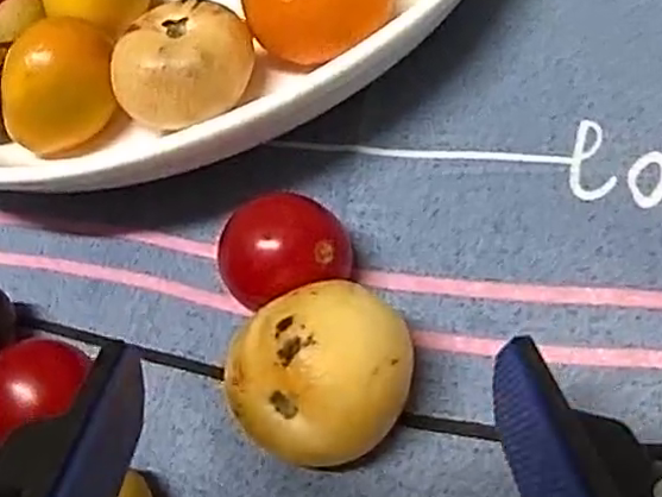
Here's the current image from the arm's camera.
Is the width of the speckled yellow fruit at [320, 371] over 0.05 m? Answer in JSON. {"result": false}
To reach the red tomato at [281, 243], which vertical direction in the picture must the speckled yellow fruit at [320, 371] travel? Answer in JSON. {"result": "up"}
